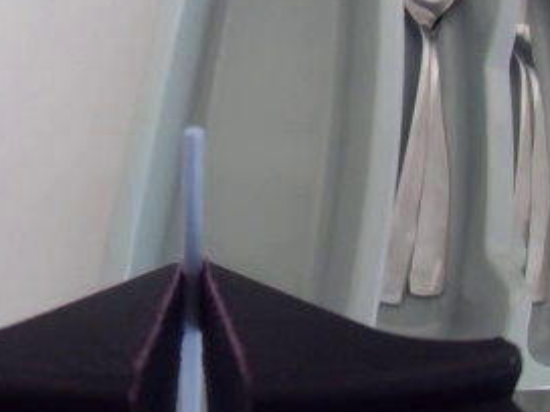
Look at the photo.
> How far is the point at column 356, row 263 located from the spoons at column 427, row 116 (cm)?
9 centimetres
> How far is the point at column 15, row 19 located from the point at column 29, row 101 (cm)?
6 centimetres
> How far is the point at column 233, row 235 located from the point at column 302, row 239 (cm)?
3 centimetres
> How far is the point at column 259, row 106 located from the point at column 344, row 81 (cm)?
4 centimetres
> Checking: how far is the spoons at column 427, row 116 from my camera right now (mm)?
208 millimetres
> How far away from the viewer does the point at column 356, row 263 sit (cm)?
15 centimetres
